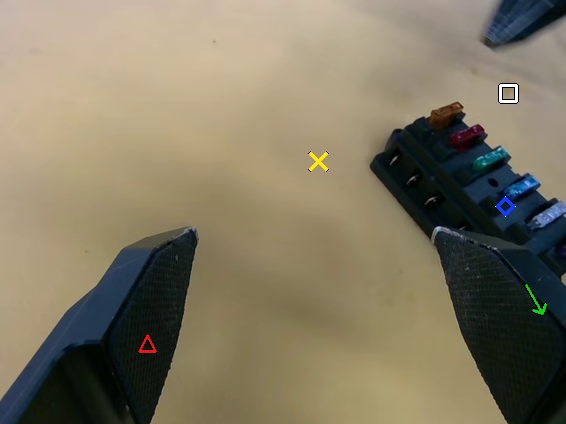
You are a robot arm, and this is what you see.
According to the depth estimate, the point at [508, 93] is 9in from the camera.
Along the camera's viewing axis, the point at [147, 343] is 3in out.
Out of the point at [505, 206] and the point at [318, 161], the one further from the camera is the point at [318, 161].
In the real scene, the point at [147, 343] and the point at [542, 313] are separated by 3in, point to point.
